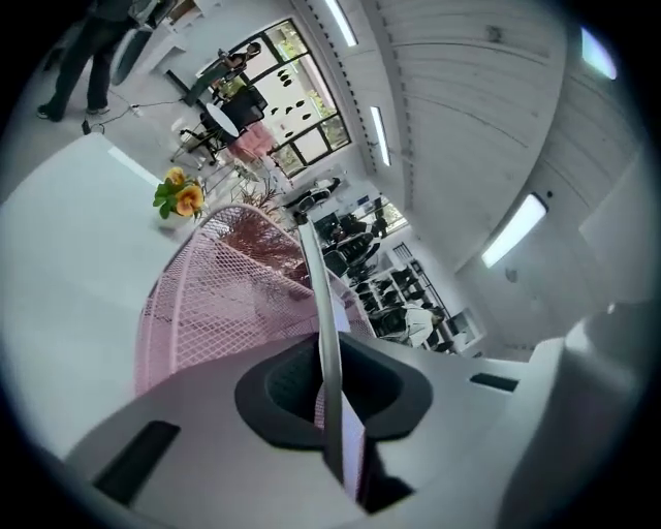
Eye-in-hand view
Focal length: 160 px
does the spot at pixel (387, 162) exceed 400 centimetres in distance from the camera no
So is the spot at pixel (425, 306) further from the camera than 500 centimetres, would you say? no
Which is the more faraway one, the spot at pixel (415, 298) or the spot at pixel (442, 177)? the spot at pixel (415, 298)
At what distance from the camera does the spot at pixel (450, 211) appear? 226 centimetres
Estimate the distance from the camera to the spot at pixel (455, 234). 241 centimetres
Could you tell me how far apart the spot at pixel (387, 162) and the spot at pixel (425, 306) really are? 283 centimetres
Measure the spot at pixel (415, 298) to the spot at pixel (455, 234), straight line. 144 centimetres
How far away does the spot at pixel (358, 119) sit from the point where this was shot? 319 centimetres
